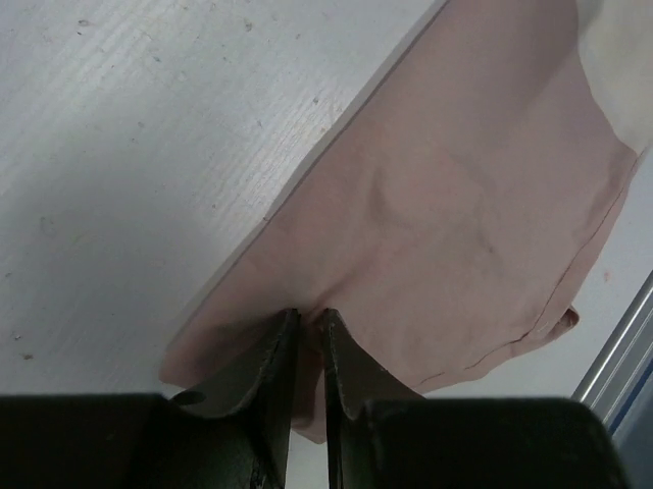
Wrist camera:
Is the spot at (324, 220) in excess of 3.7 inches from the lens?
Answer: yep
Compared to the spot at (204, 115), how much farther from the lens is the pink cloth at pixel (448, 204)?
Answer: approximately 1.9 inches
am i right that the spot at (122, 331) is further from camera than the spot at (446, 66)
Answer: nope
What is the distance between the camera and the spot at (598, 362)?
Answer: approximately 10.6 inches
Is it the case that the spot at (282, 101) lies farther from the camera than the spot at (98, 28)?
Answer: yep
